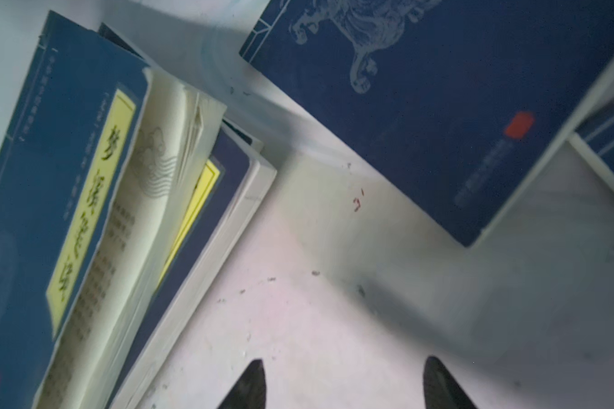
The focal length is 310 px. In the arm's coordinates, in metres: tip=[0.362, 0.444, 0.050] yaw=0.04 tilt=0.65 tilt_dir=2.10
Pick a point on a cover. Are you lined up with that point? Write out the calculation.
Cover: at (37, 232)
Where the gripper would land if it went straight down: (361, 329)
Offset right in the picture ≈ -0.147 m
Offset up in the picture ≈ 0.035 m
Picture right, in the arm's axes = (cos(yaw), sin(yaw)) = (cos(0.04), sin(0.04)) = (0.999, 0.040)
Picture up, in the arm's axes = (-sin(yaw), cos(yaw)) = (-0.040, 0.999)
Move = offset right × picture right + offset up × picture up = -0.147 × (0.999, 0.040) + 0.035 × (-0.040, 0.999) = (-0.148, 0.029) m
Goal = tip + move = (0.362, 0.444) + (-0.148, 0.029) = (0.214, 0.473) m
Distance to move = √((-0.148)² + 0.029²) = 0.151 m
Lined up (within 0.02 m)? 0.151 ≥ 0.02, so no
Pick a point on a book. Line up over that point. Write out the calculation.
Book: at (443, 45)
Where the gripper would land if it went straight down: (361, 329)
Offset right in the picture ≈ 0.035 m
Offset up in the picture ≈ 0.104 m
Picture right, in the arm's axes = (cos(yaw), sin(yaw)) = (cos(0.04), sin(0.04)) = (0.999, 0.040)
Picture up, in the arm's axes = (-sin(yaw), cos(yaw)) = (-0.040, 0.999)
Move = offset right × picture right + offset up × picture up = 0.035 × (0.999, 0.040) + 0.104 × (-0.040, 0.999) = (0.031, 0.105) m
Goal = tip + move = (0.362, 0.444) + (0.031, 0.105) = (0.393, 0.549) m
Distance to move = √(0.031² + 0.105²) = 0.109 m
Lined up before the move (within 0.02 m)? 0.109 ≥ 0.02, so no
